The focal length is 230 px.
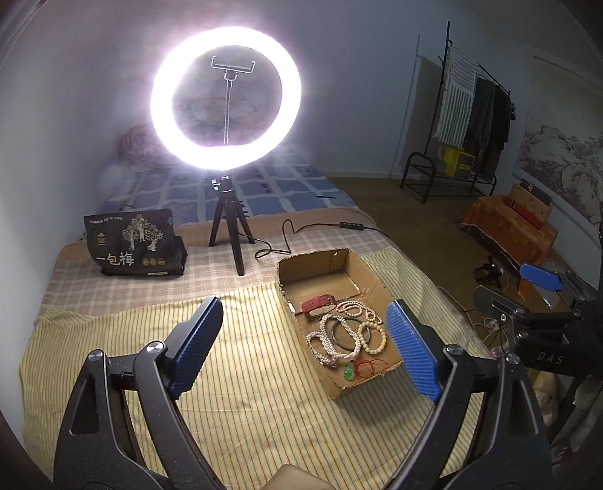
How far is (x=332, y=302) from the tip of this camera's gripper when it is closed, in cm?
25.2

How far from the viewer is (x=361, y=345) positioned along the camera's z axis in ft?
1.146

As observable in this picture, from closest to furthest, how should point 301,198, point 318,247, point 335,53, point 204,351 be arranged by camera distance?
point 204,351
point 318,247
point 301,198
point 335,53

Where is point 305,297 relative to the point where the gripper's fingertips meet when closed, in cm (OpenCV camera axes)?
(0.7, 7.8, 30.0)

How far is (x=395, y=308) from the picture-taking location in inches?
4.16

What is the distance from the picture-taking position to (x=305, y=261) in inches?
17.93

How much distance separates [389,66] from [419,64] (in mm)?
381

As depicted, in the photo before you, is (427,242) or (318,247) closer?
(318,247)

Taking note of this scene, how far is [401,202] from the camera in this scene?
1.732 metres

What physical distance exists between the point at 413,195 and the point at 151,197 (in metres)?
1.968

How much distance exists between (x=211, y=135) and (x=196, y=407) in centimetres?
43.2

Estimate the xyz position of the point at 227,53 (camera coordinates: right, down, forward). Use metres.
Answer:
(-0.117, -0.287, 0.263)

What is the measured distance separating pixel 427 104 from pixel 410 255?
5.558 ft

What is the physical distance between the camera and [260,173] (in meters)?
1.012

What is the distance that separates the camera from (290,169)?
1.106 m

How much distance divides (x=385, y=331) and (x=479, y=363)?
0.347 metres

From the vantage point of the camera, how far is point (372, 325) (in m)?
0.382

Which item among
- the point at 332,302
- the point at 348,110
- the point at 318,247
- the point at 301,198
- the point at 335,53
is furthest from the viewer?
the point at 348,110

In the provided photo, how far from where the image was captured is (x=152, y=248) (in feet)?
1.301

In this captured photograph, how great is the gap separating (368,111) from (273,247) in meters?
1.720

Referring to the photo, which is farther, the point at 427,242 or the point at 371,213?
the point at 371,213

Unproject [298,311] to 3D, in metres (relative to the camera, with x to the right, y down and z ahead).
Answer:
(-0.007, 0.132, 0.401)

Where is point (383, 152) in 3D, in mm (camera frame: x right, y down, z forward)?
(772, -806, 2009)

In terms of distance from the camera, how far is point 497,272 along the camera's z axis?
93.9cm

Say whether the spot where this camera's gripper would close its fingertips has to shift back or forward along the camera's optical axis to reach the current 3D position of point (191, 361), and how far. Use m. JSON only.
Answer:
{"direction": "back", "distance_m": 0.054}

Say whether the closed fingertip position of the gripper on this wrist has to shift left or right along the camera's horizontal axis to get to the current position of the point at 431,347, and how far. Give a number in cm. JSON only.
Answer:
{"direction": "right", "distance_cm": 5.2}

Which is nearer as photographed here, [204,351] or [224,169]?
[204,351]
